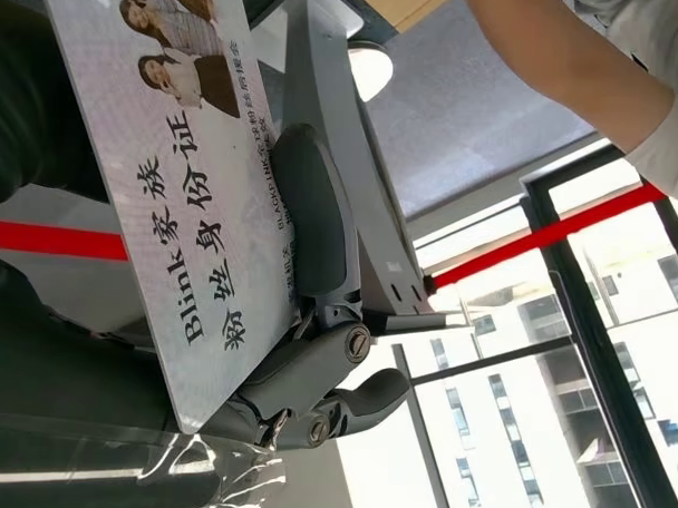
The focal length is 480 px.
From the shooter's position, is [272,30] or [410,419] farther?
[410,419]

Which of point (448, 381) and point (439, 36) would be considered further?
point (448, 381)

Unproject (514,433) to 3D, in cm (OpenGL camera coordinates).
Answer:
(122.1, -125.7, -335.5)

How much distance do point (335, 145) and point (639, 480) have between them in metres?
2.84

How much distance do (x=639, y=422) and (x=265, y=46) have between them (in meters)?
2.98

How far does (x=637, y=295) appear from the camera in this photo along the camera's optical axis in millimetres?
3087

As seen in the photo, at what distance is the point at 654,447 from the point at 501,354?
1.02m

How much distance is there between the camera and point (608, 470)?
9.811 feet

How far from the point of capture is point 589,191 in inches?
130.81

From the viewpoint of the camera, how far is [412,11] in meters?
0.53

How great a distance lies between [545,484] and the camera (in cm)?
317.6

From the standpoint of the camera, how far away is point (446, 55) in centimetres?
188.2

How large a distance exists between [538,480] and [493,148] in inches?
86.93

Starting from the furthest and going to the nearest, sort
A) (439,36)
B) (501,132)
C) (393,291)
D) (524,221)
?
1. (524,221)
2. (501,132)
3. (439,36)
4. (393,291)

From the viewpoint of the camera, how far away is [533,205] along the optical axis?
3400 millimetres

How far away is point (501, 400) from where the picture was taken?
3444 millimetres

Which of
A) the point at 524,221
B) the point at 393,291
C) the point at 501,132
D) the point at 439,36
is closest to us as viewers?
the point at 393,291

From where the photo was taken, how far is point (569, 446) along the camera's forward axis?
3.14 metres

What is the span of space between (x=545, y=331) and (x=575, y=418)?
0.58m

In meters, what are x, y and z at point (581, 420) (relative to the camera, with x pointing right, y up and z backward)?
(1.567, -1.081, -3.122)

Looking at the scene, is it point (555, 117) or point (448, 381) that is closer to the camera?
point (555, 117)

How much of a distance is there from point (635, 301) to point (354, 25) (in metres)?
2.62

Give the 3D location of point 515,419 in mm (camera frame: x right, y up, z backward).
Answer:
(1231, -1158, -3363)
